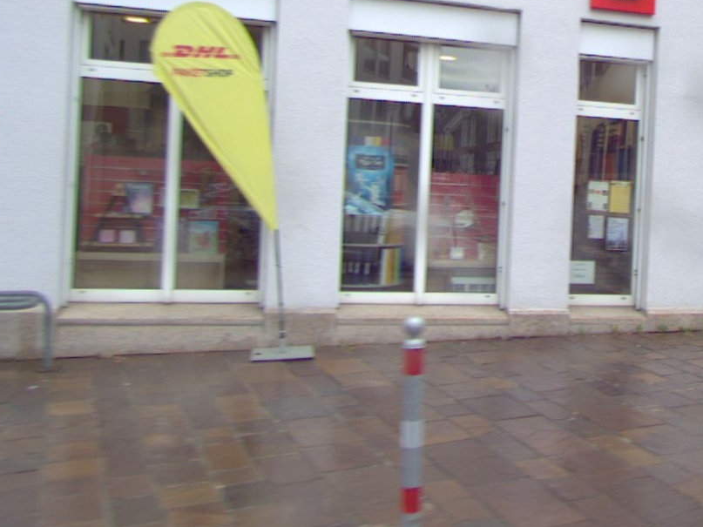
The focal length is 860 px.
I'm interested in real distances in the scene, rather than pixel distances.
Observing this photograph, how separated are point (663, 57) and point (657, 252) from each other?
5.90 ft

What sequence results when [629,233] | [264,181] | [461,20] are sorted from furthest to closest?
[629,233] > [461,20] > [264,181]

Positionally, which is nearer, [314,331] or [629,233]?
[314,331]

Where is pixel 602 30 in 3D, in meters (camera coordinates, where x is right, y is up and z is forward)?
(2.33, 2.09, 7.63)

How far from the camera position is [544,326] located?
7733 millimetres

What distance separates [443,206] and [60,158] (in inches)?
130

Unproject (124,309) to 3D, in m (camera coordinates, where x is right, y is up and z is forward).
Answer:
(-1.73, -0.33, 7.28)

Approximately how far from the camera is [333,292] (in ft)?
25.1

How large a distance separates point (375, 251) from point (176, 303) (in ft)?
5.69

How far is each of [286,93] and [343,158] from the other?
0.77 m

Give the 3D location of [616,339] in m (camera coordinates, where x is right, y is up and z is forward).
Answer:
(2.50, -0.71, 7.93)

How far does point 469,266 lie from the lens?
27.6 feet

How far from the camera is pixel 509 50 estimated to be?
765 centimetres

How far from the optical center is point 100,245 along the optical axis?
7943 mm

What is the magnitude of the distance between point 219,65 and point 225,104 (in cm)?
29

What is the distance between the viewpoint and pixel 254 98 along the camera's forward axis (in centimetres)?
692

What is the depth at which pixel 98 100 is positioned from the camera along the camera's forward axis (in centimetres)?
1823

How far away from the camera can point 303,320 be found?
7490mm

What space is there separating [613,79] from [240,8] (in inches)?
193

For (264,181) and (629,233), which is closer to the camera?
(264,181)

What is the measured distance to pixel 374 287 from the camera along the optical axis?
780 cm

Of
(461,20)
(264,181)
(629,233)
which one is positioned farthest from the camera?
(629,233)
